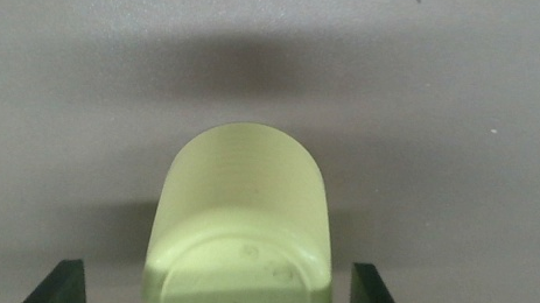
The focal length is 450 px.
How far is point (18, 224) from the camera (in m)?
0.21
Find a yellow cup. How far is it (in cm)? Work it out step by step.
Position in the image: (238, 270)
Endpoints: (147, 253), (329, 253)
Span in the image = 329 - 147 = 182 px
Physical span: about 5.3 cm
Distance = focal length * physical span / span in the image = 450 * 5.3 / 182 = 13.1 cm
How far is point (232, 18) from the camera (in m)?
0.20
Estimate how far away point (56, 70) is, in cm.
20.1
